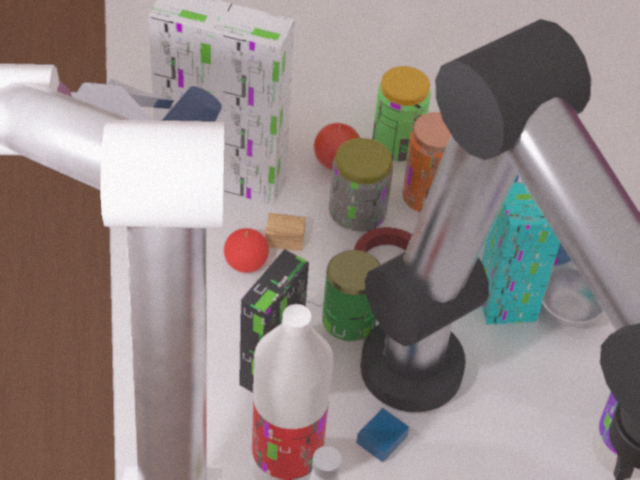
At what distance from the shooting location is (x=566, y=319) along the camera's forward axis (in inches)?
74.19

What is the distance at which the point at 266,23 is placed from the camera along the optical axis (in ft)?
5.858

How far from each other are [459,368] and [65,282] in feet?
4.436

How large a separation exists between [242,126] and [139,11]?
0.457 meters

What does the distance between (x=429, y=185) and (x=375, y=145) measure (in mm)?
97

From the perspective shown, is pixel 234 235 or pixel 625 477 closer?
pixel 625 477

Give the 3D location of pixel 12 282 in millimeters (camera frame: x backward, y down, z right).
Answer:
(-2920, 90, -650)

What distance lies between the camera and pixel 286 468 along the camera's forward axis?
1.640m

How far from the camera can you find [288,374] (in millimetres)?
1506

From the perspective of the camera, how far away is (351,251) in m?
1.803

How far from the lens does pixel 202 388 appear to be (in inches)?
55.61

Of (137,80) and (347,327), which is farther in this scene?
(137,80)

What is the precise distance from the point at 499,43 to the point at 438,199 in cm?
22.0

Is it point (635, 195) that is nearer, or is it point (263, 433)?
point (263, 433)

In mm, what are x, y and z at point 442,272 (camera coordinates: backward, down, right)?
(-1576, 37, 140)

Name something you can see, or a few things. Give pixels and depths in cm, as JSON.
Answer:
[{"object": "bottle", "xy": [290, 398], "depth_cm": 152.5}, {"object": "jar", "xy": [360, 184], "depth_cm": 189.3}]

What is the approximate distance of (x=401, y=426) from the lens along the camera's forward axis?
1737 mm

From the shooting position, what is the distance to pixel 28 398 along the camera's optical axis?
2.738 m
